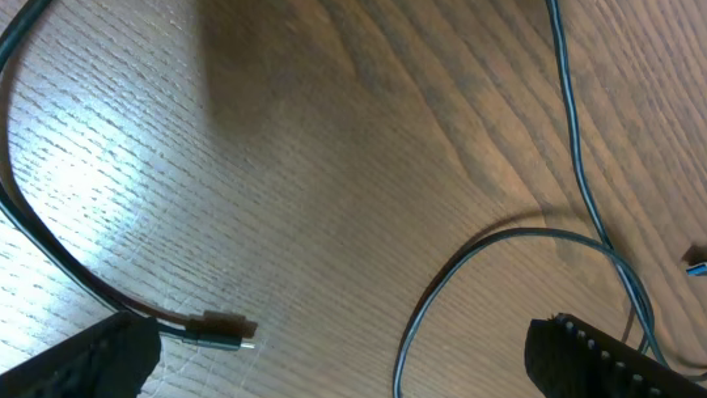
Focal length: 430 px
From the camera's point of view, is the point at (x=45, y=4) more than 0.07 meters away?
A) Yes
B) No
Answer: A
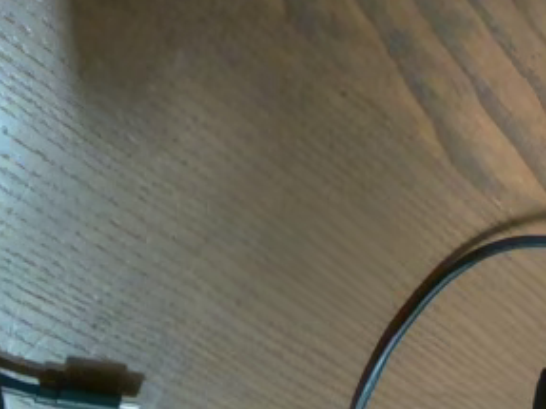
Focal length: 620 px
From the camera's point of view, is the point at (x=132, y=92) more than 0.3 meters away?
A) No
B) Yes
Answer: A
